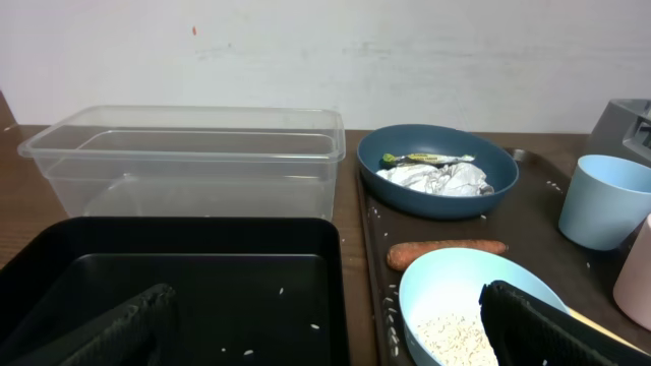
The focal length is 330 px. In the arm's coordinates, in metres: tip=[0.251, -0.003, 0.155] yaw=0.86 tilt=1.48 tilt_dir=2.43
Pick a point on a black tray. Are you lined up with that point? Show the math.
Black tray: at (227, 259)
Going straight down, the gripper lands: below the picture
Offset right in the picture: about -0.093 m
Offset up in the picture: about 0.177 m
Picture right, in the arm's axes = (cos(yaw), sin(yaw)) = (cos(0.86), sin(0.86)) = (0.652, 0.758)
Picture up, in the arm's axes = (-sin(yaw), cos(yaw)) = (-0.758, 0.652)
Move = offset right * picture right + offset up * picture up = -0.093 * (0.652, 0.758) + 0.177 * (-0.758, 0.652) = (-0.195, 0.045) m
Goal = tip + move = (0.251, -0.003) + (-0.195, 0.045) = (0.056, 0.042) m
Distance to move = sqrt((-0.195)^2 + 0.045^2) = 0.200 m
Lined up (within 0.02 m)? 0.200 >= 0.02, so no
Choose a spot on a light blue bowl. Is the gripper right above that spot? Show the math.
Light blue bowl: at (446, 278)
Going straight down, the gripper lands: below the picture
Offset right in the picture: about 0.101 m
Offset up in the picture: about 0.124 m
Picture right, in the arm's axes = (cos(yaw), sin(yaw)) = (cos(0.86), sin(0.86)) = (0.652, 0.758)
Picture up, in the arm's axes = (-sin(yaw), cos(yaw)) = (-0.758, 0.652)
Move = offset right * picture right + offset up * picture up = 0.101 * (0.652, 0.758) + 0.124 * (-0.758, 0.652) = (-0.028, 0.157) m
Goal = tip + move = (0.251, -0.003) + (-0.028, 0.157) = (0.223, 0.154) m
Distance to move = sqrt((-0.028)^2 + 0.157^2) = 0.159 m
Lined up (within 0.02 m)? 0.159 >= 0.02, so no
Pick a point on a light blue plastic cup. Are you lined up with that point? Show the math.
Light blue plastic cup: at (606, 207)
Going straight down, the gripper lands: below the picture
Offset right in the picture: about 0.278 m
Offset up in the picture: about 0.198 m
Picture right, in the arm's axes = (cos(yaw), sin(yaw)) = (cos(0.86), sin(0.86)) = (0.652, 0.758)
Picture up, in the arm's axes = (-sin(yaw), cos(yaw)) = (-0.758, 0.652)
Move = offset right * picture right + offset up * picture up = 0.278 * (0.652, 0.758) + 0.198 * (-0.758, 0.652) = (0.031, 0.340) m
Goal = tip + move = (0.251, -0.003) + (0.031, 0.340) = (0.282, 0.337) m
Distance to move = sqrt(0.031^2 + 0.340^2) = 0.341 m
Lined up (within 0.02 m)? 0.341 >= 0.02, so no
